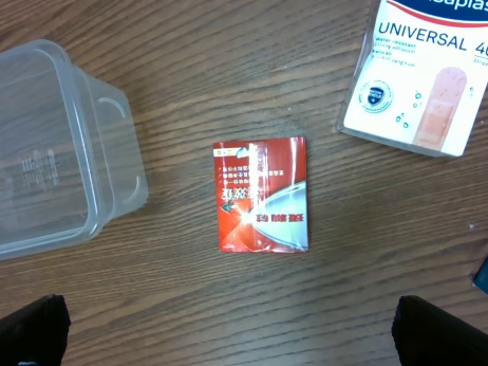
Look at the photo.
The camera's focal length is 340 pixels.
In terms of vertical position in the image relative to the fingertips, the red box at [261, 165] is further up.
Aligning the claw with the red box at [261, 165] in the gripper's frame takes 2.5 centimetres to the right and 2.0 centimetres down.
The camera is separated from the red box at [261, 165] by 25.8 centimetres.
